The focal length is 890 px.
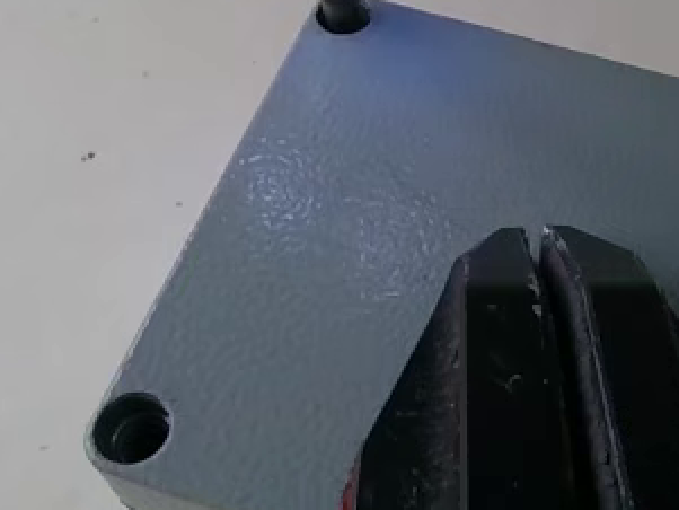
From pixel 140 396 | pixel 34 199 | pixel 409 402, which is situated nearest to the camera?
pixel 409 402

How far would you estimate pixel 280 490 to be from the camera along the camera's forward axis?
9.6cm

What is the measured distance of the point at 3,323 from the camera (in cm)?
16.6

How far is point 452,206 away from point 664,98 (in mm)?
35

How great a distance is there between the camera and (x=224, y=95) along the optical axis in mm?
189

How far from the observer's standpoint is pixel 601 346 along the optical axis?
71mm

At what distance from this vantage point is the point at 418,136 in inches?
4.60

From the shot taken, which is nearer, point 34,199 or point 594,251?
point 594,251

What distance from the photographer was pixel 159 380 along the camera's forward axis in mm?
103

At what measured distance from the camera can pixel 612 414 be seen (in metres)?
0.06

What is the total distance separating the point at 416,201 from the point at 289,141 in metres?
0.02

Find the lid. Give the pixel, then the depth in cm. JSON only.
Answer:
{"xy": [452, 154], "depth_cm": 11.5}

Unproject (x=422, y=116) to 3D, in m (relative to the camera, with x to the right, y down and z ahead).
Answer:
(0.011, -0.019, 0.118)

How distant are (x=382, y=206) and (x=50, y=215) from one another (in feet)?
0.29

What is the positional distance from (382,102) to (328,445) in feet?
0.15

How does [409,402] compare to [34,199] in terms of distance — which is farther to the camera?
[34,199]

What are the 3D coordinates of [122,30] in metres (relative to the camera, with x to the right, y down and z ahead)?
(-0.047, -0.049, 0.198)

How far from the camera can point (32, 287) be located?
0.17m
